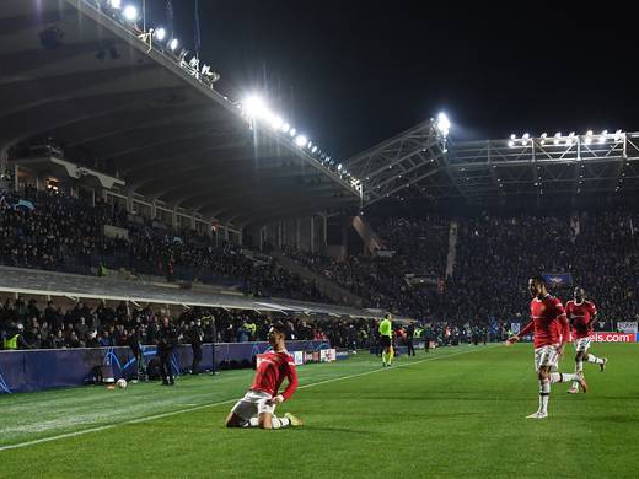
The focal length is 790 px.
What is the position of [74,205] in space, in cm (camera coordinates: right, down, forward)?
(-1202, -166, 3894)

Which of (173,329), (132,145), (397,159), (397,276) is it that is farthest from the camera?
(397,276)

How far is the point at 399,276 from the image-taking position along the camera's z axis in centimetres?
7758

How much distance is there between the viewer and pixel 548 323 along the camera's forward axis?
41.7 ft

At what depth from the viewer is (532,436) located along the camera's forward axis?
9920 millimetres

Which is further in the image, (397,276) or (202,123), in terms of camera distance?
(397,276)

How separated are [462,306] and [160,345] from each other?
51.4 m

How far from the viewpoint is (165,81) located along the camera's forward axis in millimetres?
33204

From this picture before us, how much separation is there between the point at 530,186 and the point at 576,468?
233 ft

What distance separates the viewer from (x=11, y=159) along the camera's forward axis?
126ft

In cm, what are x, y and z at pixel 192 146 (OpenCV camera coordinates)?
(-711, -519, 4422)

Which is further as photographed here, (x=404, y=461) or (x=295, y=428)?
(x=295, y=428)

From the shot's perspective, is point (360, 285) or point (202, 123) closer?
point (202, 123)

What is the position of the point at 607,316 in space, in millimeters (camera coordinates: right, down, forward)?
(23861, 6361, 64611)

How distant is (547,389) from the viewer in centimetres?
1190

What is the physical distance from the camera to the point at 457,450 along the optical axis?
29.4ft

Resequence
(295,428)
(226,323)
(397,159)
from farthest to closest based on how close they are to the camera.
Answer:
1. (397,159)
2. (226,323)
3. (295,428)

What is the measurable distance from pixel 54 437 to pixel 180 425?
1882 millimetres

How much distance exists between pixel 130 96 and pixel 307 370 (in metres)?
14.7

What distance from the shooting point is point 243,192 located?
186 ft

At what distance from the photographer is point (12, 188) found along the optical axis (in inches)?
1448

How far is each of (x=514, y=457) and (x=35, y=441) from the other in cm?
626

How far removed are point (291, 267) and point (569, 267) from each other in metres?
27.0
